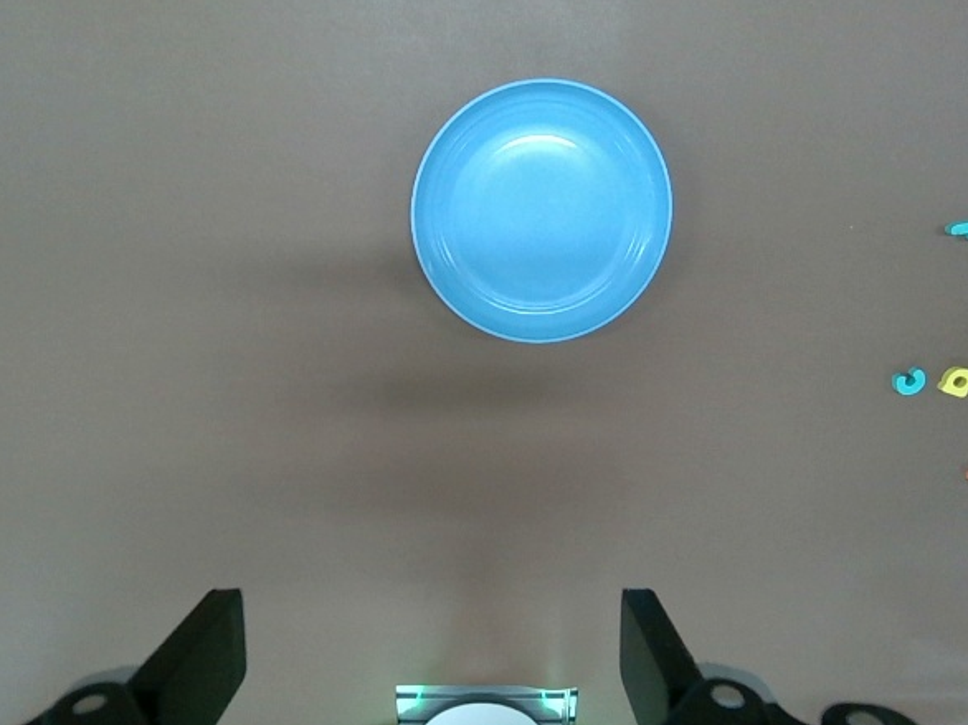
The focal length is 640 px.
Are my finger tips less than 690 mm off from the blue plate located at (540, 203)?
Yes.
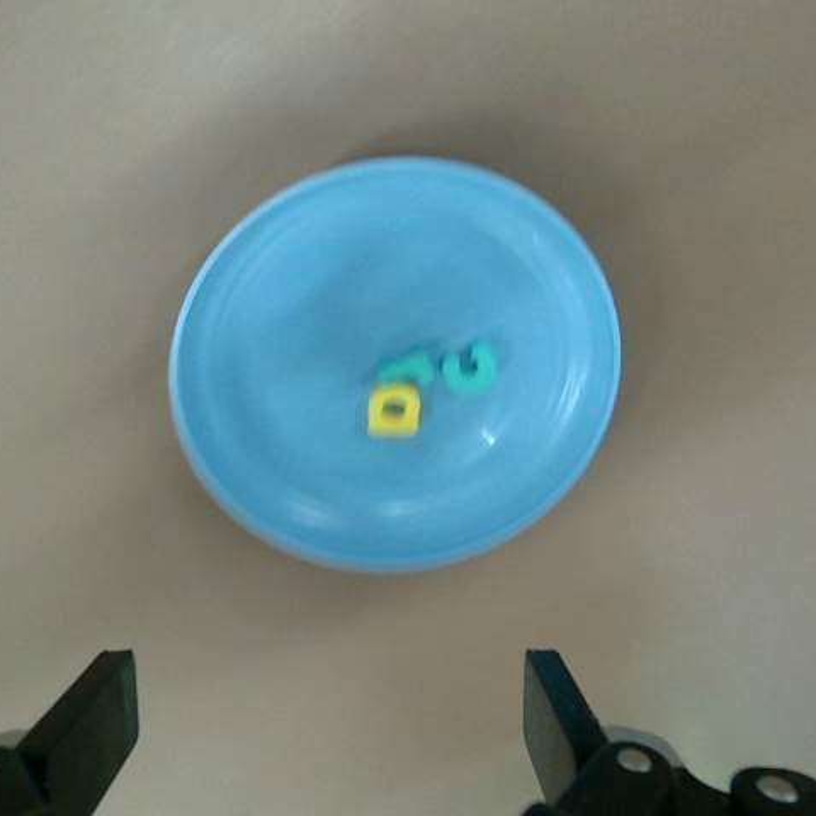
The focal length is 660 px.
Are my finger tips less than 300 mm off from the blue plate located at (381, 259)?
Yes.
